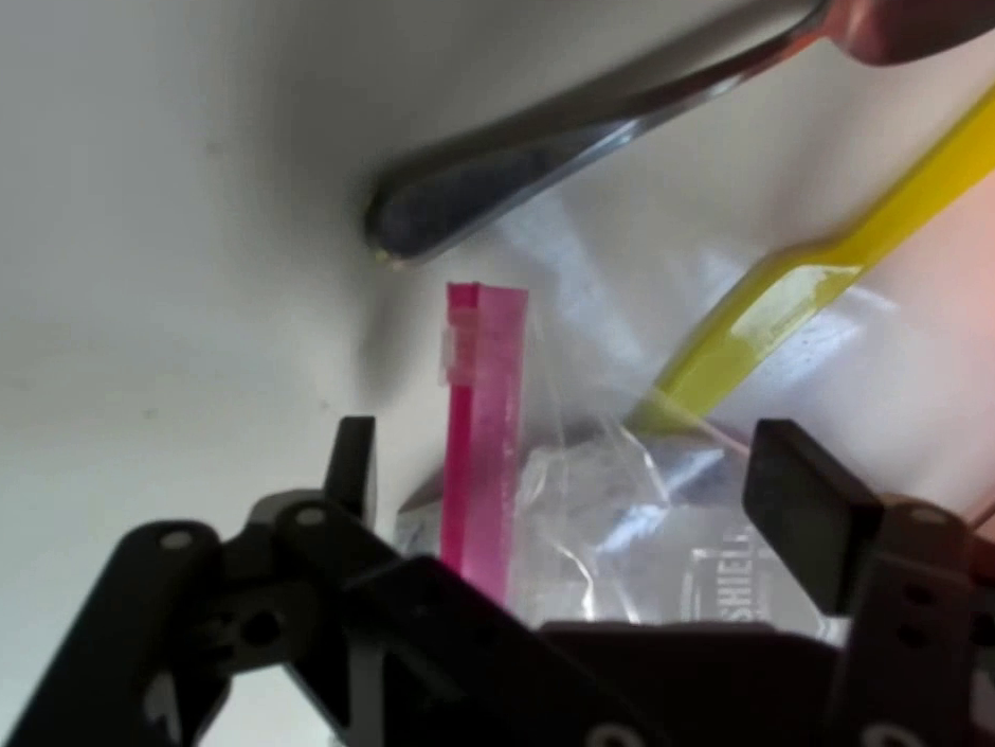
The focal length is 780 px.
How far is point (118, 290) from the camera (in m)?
0.134
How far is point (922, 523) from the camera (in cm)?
11.6
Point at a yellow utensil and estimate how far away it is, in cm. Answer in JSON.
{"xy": [791, 291], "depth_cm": 20.2}
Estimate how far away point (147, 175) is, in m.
0.127
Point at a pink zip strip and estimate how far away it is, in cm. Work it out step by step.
Position in the image: (484, 428)
Edge pixels: (446, 442), (516, 444)
Size in pixels = √((516 - 446)² + (444 - 442)²) = 70 px
Real size ≈ 1.3 cm
Distance from the camera = focal length × real size / size in pixels = 780 × 1.3 / 70 = 14.5 cm
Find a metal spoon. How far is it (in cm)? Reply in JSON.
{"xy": [537, 158], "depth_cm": 15.3}
